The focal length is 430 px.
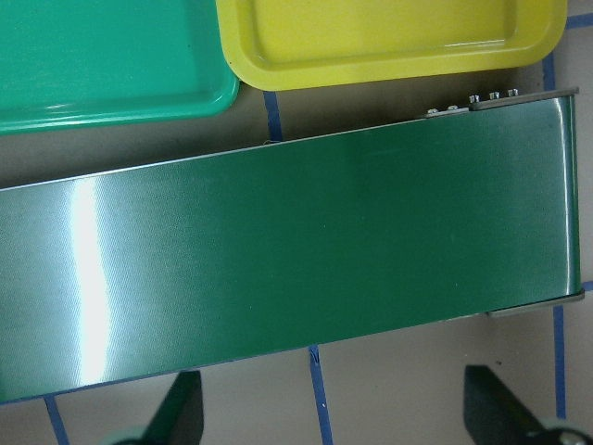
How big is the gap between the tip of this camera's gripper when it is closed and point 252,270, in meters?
0.16

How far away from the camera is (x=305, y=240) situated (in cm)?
30.6

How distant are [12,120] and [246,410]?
312mm

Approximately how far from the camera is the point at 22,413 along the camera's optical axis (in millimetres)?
389

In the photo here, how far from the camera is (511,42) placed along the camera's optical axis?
0.34 metres

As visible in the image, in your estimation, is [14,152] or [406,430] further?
[406,430]

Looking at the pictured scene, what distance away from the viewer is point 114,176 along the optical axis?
0.949 ft

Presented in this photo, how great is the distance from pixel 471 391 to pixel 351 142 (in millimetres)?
191

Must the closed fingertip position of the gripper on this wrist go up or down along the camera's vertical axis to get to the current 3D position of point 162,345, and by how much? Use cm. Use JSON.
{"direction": "down", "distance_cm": 3.2}

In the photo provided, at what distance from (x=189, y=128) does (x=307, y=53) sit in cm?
11.2

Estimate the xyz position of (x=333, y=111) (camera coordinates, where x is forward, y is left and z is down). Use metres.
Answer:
(0.356, -0.029, -0.092)

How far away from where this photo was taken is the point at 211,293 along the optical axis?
12.19 inches

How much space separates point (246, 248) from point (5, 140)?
0.22 m

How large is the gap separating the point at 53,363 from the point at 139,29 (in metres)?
0.26

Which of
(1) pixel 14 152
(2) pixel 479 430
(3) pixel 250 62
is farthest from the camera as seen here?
(1) pixel 14 152

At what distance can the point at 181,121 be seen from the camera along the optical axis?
0.35m

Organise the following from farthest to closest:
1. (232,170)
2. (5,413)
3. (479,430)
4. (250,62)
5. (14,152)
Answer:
(5,413)
(14,152)
(250,62)
(232,170)
(479,430)

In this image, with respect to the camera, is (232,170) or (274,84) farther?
(274,84)

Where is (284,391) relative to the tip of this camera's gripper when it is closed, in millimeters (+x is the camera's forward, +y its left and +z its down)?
(244, 24, 101)

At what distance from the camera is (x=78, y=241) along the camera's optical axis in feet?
0.97

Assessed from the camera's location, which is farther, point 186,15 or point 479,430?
point 186,15

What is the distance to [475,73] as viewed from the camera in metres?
0.36

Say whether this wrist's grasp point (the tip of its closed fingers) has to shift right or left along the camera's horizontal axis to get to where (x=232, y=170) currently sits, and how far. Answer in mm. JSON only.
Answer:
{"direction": "left", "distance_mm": 57}

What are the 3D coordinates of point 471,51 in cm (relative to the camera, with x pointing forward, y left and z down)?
(33.1, -13.3, -13.2)

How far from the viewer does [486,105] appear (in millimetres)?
295

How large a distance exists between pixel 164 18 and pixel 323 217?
19.7 centimetres

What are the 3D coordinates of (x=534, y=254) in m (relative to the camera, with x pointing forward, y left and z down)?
(0.320, -0.175, 0.024)
